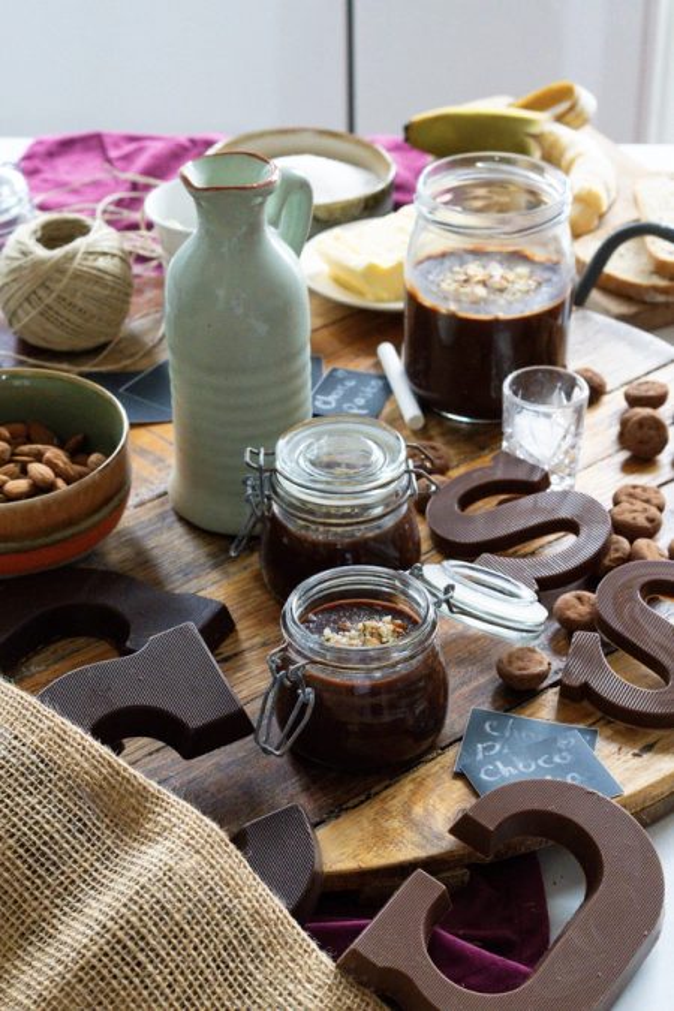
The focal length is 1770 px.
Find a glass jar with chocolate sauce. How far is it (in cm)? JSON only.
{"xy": [378, 658], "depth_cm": 73.6}
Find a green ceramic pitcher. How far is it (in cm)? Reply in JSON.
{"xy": [237, 328], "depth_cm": 84.1}
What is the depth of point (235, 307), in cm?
83.8
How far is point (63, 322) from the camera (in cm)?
101.0
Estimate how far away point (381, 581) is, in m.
0.77
